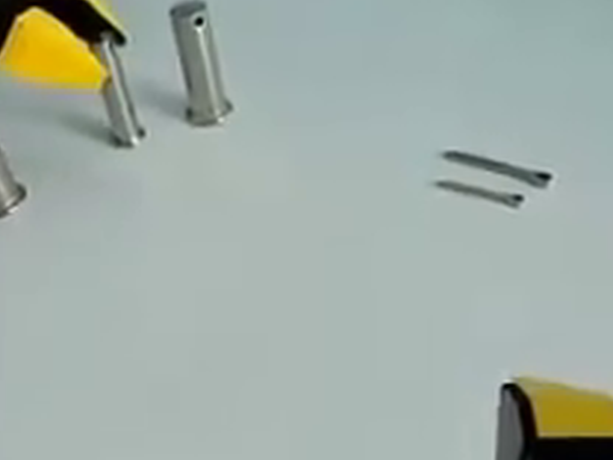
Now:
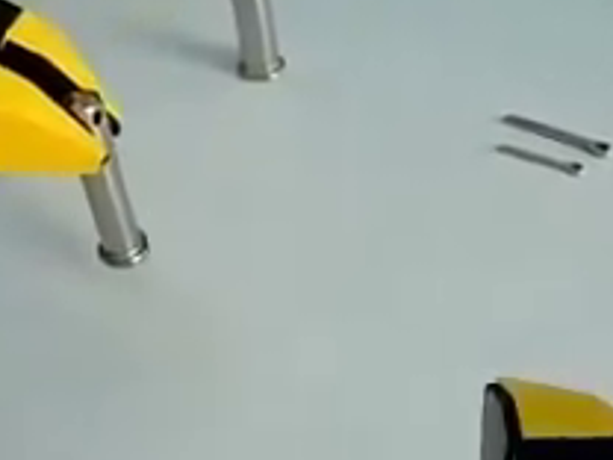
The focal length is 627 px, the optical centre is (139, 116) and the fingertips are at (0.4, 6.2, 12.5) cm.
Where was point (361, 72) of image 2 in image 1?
[306, 113]
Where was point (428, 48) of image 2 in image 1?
[374, 87]
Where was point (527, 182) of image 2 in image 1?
[471, 217]
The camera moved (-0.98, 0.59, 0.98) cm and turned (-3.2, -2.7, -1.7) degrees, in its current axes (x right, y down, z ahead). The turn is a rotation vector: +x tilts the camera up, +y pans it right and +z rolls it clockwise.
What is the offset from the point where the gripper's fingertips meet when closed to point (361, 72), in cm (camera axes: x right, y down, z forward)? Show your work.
In image 1: (306, 113)
Lens distortion: too large to triangulate
Depth by eye ≈ 31.0 cm
Right of the camera ≈ 11.4 cm
Down from the camera ≈ -2.3 cm
From the fingertips = (right, down, depth) − fingertips = (11.4, -2.3, 31.0) − (0.4, 6.2, 12.5) = (11.0, -8.5, 18.5) cm
Between the fingers? no
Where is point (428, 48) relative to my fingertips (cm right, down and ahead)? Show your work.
In image 1: (374, 87)
Lens distortion: too large to triangulate
Depth by eye ≈ 31.3 cm
Right of the camera ≈ 15.6 cm
Down from the camera ≈ -3.7 cm
From the fingertips = (right, down, depth) − fingertips = (15.6, -3.7, 31.3) − (0.4, 6.2, 12.5) = (15.2, -9.9, 18.8) cm
Between the fingers? no
